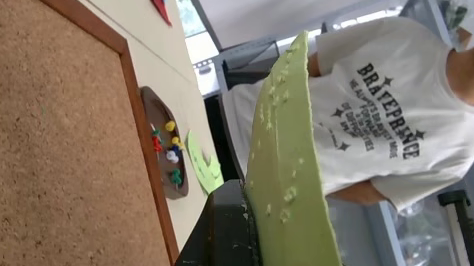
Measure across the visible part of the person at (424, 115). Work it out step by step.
Real span ≈ 41.6 cm
Endpoints: (415, 22), (432, 192)
Span in the image = √((432 − 415)² + (192 − 22)²) = 171 px
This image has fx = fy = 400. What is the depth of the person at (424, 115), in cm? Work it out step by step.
Depth = focal length × real span / span in the image = 400 × 41.6 / 171 = 97.3 cm
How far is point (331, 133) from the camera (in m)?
0.92
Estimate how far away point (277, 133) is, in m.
0.07
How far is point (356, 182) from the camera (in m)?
0.98
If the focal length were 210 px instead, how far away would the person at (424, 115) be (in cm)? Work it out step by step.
Depth = focal length × real span / span in the image = 210 × 41.6 / 171 = 51.1 cm
